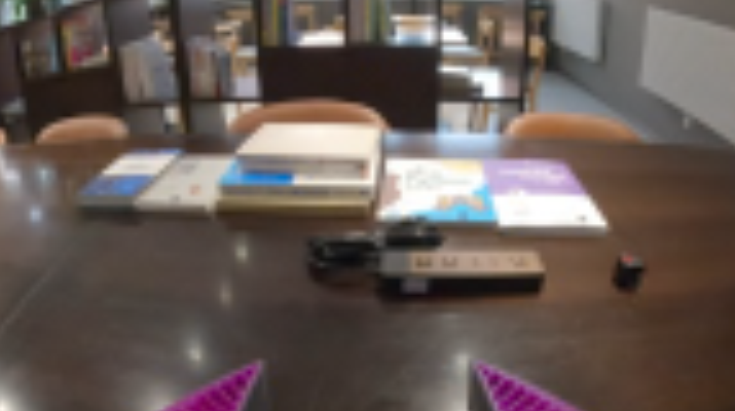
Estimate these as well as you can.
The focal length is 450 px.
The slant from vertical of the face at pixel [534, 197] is 89°.
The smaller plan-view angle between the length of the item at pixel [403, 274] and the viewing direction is 89°.
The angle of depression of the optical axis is 29°.
